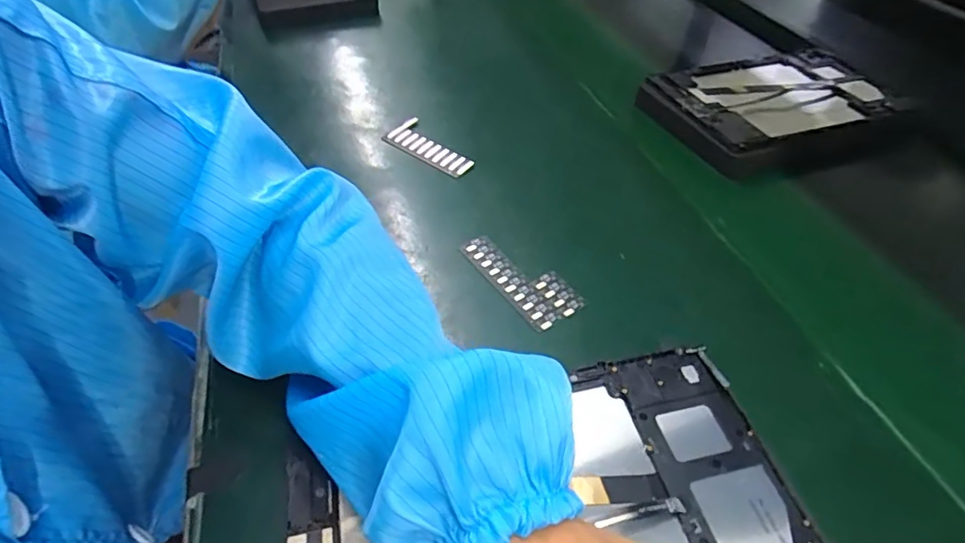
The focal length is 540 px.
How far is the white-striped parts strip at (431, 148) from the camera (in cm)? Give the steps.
Edges: (396, 127), (473, 167)
Actual size ~ 8.2 cm
Size in the image = sqrt((473 - 396)**2 + (167 - 127)**2) = 87 px
Depth = focal length * actual size / size in the image = 540 * 8.2 / 87 = 50.9 cm
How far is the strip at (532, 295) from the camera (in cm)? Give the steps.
Edges: (482, 236), (565, 318)
Actual size ~ 8.6 cm
Size in the image = sqrt((565 - 482)**2 + (318 - 236)**2) = 117 px
Depth = focal length * actual size / size in the image = 540 * 8.6 / 117 = 39.7 cm
